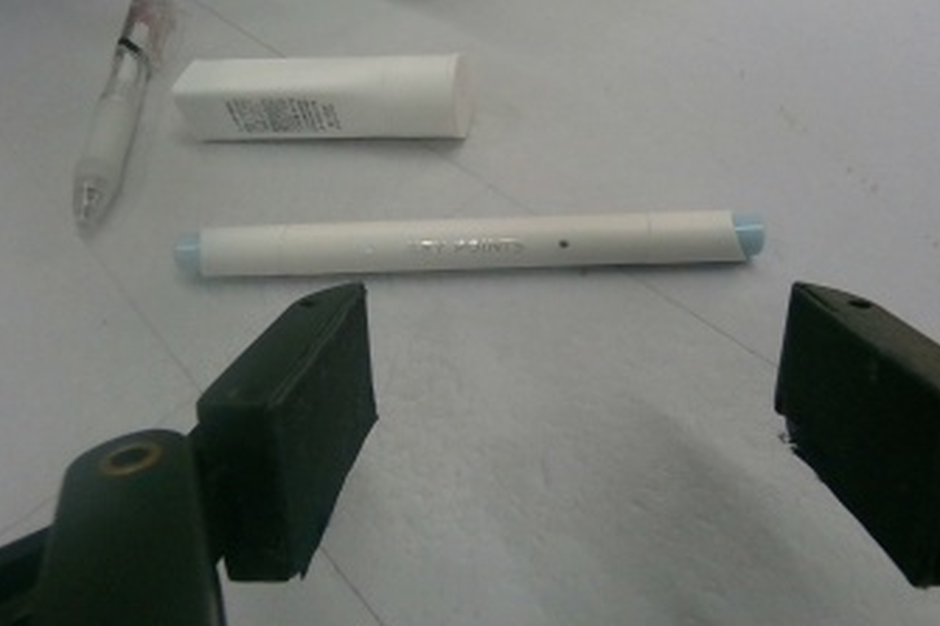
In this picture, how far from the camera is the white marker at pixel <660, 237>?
The white marker at pixel <660, 237> lies at roughly 15.0 centimetres from the camera.
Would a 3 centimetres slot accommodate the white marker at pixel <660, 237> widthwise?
yep
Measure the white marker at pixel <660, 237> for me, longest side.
Judging from the image, the white marker at pixel <660, 237> is about 14.7 centimetres long.
